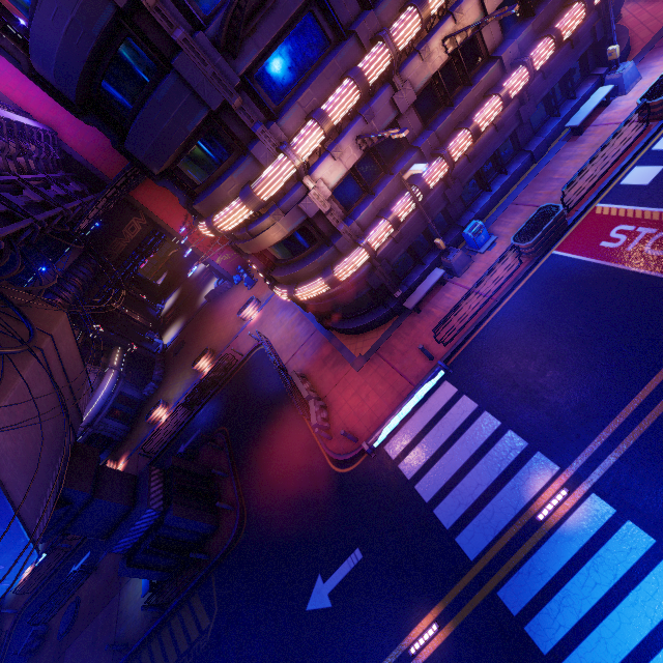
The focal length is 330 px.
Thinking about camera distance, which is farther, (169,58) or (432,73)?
(432,73)

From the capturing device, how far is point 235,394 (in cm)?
2394

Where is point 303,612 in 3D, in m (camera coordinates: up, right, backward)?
(-10.31, -1.04, -12.16)

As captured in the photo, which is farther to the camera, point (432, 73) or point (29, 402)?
point (432, 73)

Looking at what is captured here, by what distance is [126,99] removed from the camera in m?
11.1

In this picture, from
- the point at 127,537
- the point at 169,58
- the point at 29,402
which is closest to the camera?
the point at 169,58

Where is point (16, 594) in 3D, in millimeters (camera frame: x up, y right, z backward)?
(-20968, -25187, -26469)

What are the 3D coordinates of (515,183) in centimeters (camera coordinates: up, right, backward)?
(761, 947, -1708)

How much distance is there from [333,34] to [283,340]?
650 inches

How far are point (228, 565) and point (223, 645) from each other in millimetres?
2824

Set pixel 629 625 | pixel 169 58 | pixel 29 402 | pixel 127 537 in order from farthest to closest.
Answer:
pixel 127 537
pixel 29 402
pixel 169 58
pixel 629 625

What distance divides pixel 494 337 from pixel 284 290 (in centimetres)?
973

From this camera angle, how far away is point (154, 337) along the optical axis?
1658 inches

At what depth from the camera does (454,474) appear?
1143cm

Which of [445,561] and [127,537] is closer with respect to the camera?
[445,561]

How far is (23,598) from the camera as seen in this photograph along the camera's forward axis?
27391 mm

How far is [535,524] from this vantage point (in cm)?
934

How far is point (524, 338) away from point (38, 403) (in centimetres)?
1883

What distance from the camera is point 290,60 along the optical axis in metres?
11.6

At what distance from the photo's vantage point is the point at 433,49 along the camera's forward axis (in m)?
12.7

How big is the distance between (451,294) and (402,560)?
11022 millimetres

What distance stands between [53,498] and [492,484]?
52.9ft

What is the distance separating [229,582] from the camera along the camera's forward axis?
1504 centimetres
